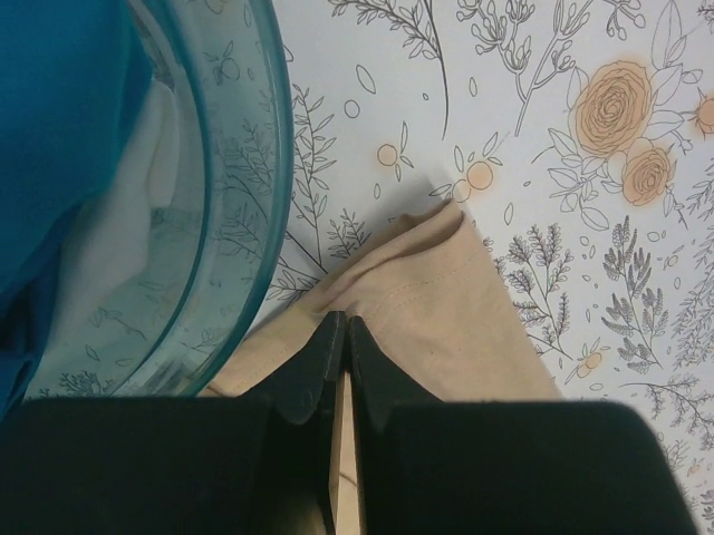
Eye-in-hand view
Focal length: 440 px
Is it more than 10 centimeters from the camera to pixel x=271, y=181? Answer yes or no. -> Yes.
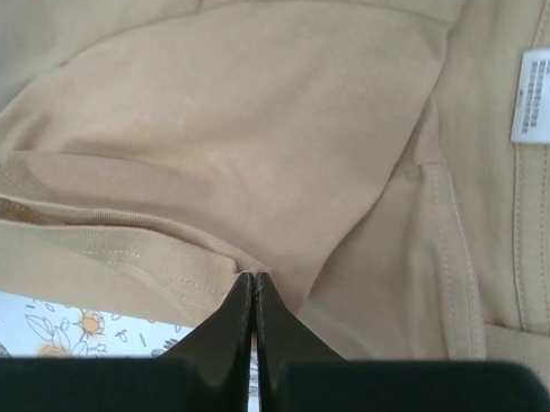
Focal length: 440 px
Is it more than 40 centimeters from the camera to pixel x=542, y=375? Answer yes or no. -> No.
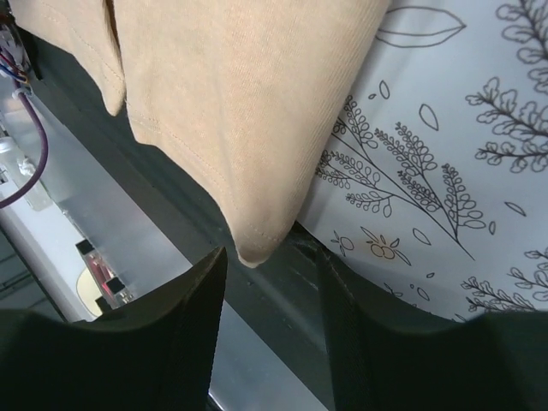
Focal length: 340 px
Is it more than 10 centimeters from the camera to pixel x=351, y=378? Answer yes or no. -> No.
